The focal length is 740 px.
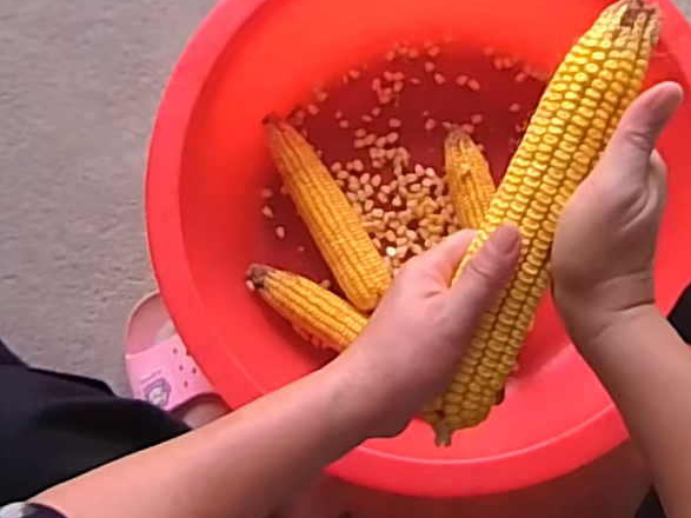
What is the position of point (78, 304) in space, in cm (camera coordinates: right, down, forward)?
(-28.7, 5.0, 82.4)

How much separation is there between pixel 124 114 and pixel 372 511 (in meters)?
0.509

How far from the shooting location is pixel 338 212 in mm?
756

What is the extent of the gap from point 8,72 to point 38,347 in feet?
1.013

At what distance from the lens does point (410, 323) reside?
1.186 ft

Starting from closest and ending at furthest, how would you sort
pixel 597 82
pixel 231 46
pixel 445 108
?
pixel 597 82 < pixel 231 46 < pixel 445 108

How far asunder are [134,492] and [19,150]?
616 mm

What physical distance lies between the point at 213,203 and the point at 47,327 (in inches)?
9.71

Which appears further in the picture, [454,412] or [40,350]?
[40,350]

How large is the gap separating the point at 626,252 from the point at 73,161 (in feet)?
2.194

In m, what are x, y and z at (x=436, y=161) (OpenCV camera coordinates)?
(0.098, -0.104, 0.788)

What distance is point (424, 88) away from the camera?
0.800 meters

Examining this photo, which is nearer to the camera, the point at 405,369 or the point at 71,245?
the point at 405,369

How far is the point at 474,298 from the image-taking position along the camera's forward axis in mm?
356

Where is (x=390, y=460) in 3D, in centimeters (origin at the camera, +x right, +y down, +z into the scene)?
(3.8, 17.1, 62.2)

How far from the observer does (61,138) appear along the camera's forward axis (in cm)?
84.5

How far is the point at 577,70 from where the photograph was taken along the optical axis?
35.9cm

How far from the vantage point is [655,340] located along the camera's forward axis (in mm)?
334

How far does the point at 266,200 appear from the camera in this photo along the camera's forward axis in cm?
79.9

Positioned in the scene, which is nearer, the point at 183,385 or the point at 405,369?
the point at 405,369

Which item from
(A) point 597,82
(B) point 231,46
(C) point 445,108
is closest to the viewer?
(A) point 597,82

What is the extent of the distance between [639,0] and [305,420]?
263 mm

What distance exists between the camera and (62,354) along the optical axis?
811 mm
